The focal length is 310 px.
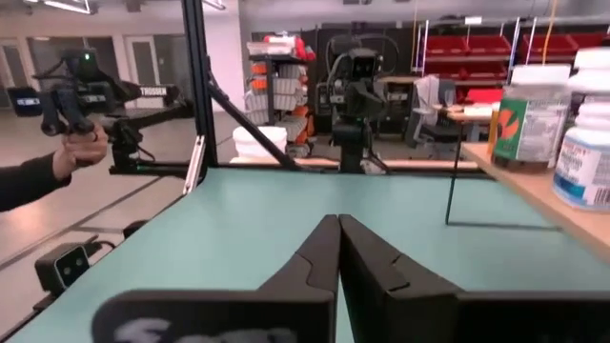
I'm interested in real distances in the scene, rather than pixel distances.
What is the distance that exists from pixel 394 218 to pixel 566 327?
54.3 centimetres

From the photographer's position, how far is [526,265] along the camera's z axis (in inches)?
16.63

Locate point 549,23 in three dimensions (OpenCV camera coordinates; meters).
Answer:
(2.977, -1.829, 3.736)

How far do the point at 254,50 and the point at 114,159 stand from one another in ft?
6.847

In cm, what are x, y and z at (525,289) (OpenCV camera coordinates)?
(27.2, 14.4, 37.8)

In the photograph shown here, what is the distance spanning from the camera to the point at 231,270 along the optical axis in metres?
0.419

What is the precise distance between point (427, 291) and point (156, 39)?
4.988 metres

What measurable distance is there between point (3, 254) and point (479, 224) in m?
2.622

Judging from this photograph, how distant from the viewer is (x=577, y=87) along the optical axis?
1.064 ft

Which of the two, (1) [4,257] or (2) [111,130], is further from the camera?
(1) [4,257]

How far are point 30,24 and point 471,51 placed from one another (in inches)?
220.29

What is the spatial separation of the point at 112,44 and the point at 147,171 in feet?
14.481

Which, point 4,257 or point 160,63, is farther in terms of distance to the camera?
point 160,63

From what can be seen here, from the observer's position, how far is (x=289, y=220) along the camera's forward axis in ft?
1.805

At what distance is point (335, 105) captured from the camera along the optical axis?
58.1 cm

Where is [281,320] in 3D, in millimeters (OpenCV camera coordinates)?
(-3, 17, 35)

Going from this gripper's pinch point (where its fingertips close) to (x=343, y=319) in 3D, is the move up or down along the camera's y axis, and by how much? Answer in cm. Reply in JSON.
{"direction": "down", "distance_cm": 14.2}

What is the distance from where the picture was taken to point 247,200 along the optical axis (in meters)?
0.630

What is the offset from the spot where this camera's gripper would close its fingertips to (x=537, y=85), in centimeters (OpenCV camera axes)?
(23.4, -11.1, 21.3)

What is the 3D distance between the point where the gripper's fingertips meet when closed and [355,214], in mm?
473

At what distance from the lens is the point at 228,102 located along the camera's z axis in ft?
2.373

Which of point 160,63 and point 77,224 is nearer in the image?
point 77,224

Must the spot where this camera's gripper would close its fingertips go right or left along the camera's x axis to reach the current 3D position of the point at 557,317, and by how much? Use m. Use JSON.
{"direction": "right", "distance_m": 0.018}

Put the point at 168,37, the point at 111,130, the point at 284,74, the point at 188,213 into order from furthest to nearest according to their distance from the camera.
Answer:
the point at 168,37, the point at 284,74, the point at 111,130, the point at 188,213

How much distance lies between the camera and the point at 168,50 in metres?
4.240

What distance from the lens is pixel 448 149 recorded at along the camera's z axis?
3187mm

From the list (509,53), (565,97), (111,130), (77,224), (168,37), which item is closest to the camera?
(565,97)
